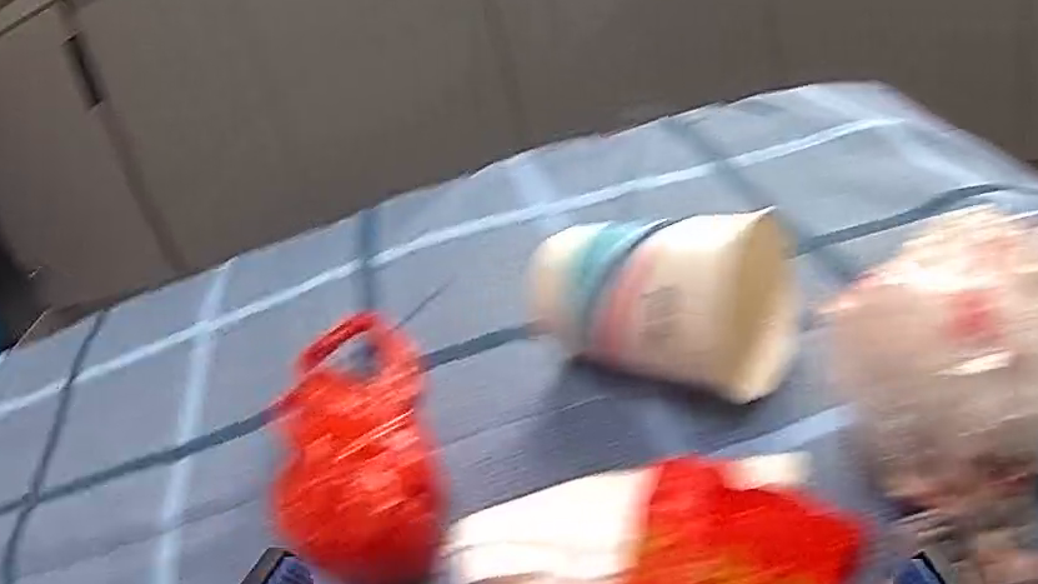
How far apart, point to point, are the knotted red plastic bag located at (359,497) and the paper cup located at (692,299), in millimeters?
124 millimeters

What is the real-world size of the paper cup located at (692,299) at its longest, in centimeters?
10.4 centimeters

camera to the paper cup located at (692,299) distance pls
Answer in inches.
10.0 inches

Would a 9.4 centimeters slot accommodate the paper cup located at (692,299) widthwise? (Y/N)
Y

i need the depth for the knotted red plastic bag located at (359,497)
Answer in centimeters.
22.2 centimeters

